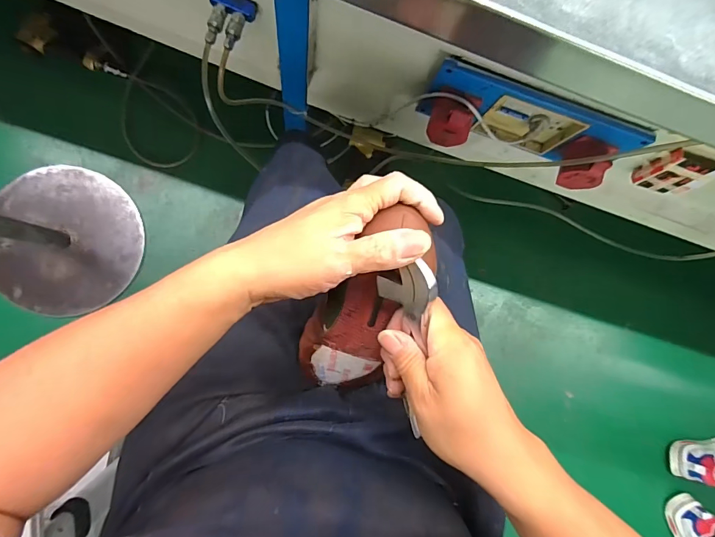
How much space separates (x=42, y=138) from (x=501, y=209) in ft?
4.04

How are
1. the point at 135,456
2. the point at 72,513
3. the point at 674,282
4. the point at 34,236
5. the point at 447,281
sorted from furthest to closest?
1. the point at 674,282
2. the point at 34,236
3. the point at 72,513
4. the point at 447,281
5. the point at 135,456

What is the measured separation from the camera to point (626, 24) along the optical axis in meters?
0.32

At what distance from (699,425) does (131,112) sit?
1.67 m

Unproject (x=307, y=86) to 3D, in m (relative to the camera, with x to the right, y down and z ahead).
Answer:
(-0.094, -0.344, 0.743)

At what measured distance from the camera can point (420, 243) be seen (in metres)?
0.24

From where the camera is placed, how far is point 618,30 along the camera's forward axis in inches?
12.31

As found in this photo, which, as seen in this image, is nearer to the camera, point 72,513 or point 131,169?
point 72,513

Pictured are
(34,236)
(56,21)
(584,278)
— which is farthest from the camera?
(584,278)

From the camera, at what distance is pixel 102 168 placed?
92.6 cm

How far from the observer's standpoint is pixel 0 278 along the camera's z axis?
2.862 ft

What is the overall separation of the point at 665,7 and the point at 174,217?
0.93 metres

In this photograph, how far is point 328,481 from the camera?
294mm

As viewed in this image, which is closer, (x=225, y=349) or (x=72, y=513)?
(x=225, y=349)

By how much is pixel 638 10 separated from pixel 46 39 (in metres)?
1.15

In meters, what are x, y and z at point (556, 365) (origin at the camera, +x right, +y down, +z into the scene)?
(0.545, 0.266, 1.074)

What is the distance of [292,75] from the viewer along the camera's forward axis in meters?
0.71

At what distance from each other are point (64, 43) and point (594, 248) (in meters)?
1.46

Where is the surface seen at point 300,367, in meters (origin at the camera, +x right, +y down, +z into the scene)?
(-0.060, 0.106, 0.419)

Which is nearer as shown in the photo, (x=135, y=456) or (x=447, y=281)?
(x=135, y=456)

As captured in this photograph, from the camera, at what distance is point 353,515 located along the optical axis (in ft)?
0.87

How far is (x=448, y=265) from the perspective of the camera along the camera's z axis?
494 mm

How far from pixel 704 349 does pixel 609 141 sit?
0.85 meters
